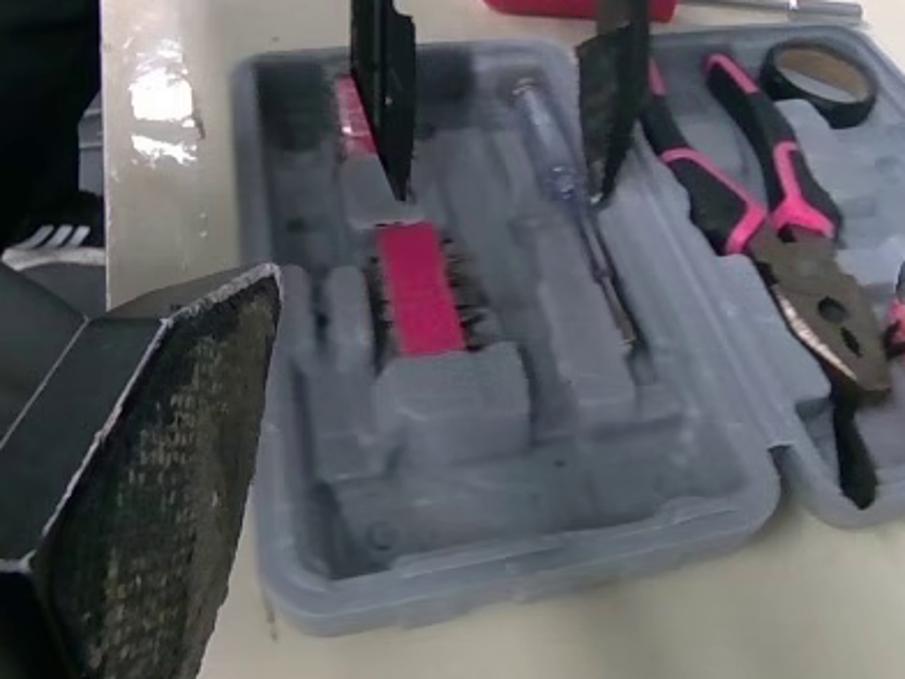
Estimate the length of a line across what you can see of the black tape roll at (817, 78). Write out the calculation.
True size ≈ 4.2 cm
Endpoints: (770, 55), (873, 107)
Size in pixels = √((873 − 770)² + (107 − 55)²) = 115 px
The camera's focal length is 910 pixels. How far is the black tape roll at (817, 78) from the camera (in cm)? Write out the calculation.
Depth = focal length × true size / size in pixels = 910 × 4.2 / 115 = 33.2 cm
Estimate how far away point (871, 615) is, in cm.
20.1
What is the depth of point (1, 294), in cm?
38.4
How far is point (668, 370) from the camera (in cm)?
23.6
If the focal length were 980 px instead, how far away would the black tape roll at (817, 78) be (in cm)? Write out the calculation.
Depth = focal length × true size / size in pixels = 980 × 4.2 / 115 = 35.8 cm
